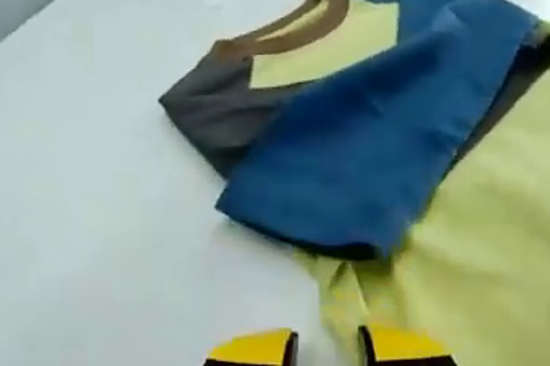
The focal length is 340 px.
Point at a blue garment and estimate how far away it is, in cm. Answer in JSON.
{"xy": [345, 168], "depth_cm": 17.2}
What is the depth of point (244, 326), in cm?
14.1
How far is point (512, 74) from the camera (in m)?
0.219
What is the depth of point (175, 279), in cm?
15.6
